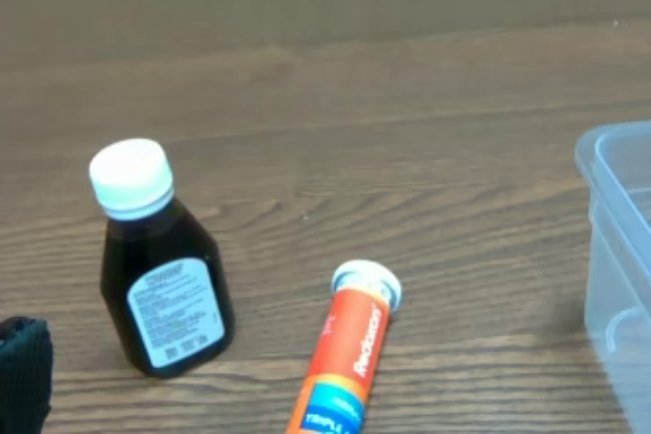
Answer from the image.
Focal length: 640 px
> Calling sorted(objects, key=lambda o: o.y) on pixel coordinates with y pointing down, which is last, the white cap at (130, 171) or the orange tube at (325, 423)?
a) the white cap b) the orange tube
b
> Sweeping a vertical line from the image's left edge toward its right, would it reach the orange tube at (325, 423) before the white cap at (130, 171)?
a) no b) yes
a
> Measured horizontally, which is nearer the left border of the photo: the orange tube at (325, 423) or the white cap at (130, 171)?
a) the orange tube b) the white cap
b
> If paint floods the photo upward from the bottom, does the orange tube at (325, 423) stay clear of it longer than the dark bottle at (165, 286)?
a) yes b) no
b
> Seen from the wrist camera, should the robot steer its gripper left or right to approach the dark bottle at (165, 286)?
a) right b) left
b
